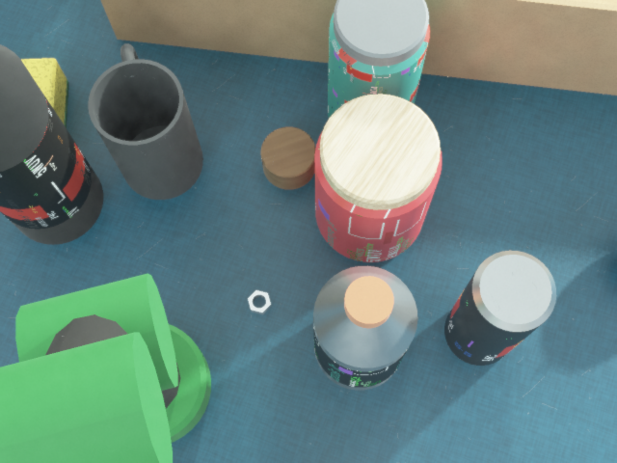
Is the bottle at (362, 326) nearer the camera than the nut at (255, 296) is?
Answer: Yes.
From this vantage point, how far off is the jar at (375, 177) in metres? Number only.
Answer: 0.561
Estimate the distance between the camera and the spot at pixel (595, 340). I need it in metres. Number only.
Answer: 0.656
